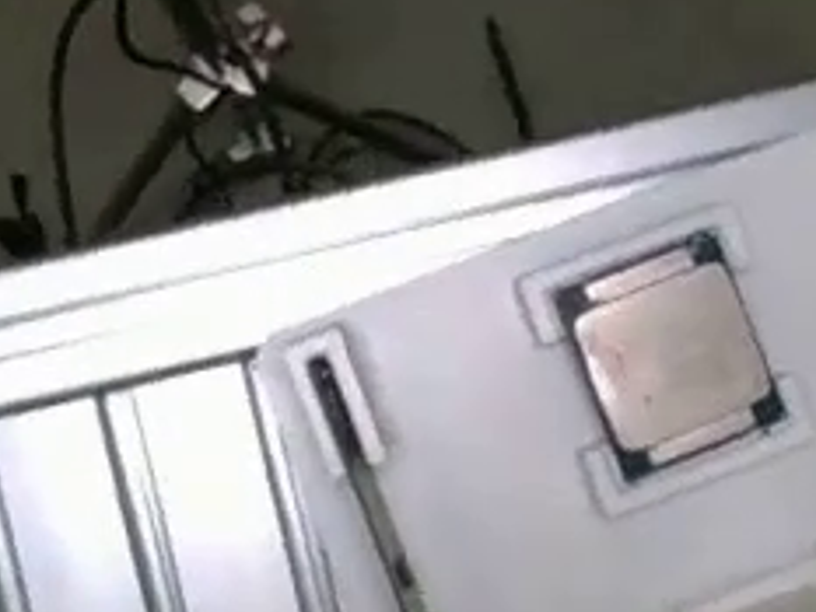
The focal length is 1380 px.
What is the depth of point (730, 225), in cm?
35.2
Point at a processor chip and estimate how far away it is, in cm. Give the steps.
Location: (660, 326)
Endpoints: (635, 263), (707, 449)
Apparent size = sqrt((707 - 635)^2 + (449 - 263)^2) = 199 px
Real size ≈ 5.1 cm
Distance from the camera = focal length * real size / apparent size = 1380 * 5.1 / 199 = 35.4 cm
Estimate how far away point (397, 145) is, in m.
0.979
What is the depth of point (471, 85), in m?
1.191
